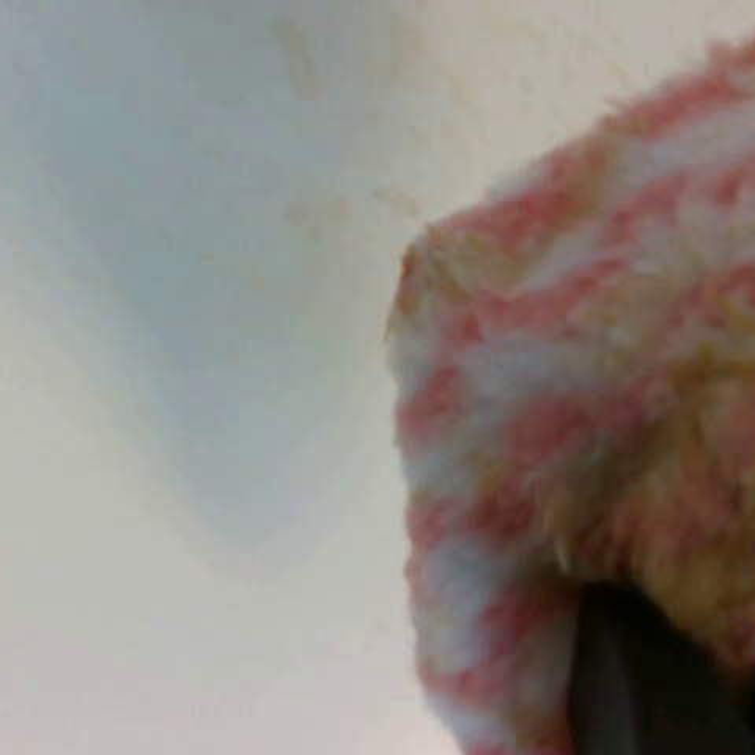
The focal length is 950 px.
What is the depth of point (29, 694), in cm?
19.5
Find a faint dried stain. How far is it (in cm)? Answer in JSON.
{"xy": [318, 219], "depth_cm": 19.6}
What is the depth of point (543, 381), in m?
0.115
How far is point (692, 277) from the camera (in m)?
0.114
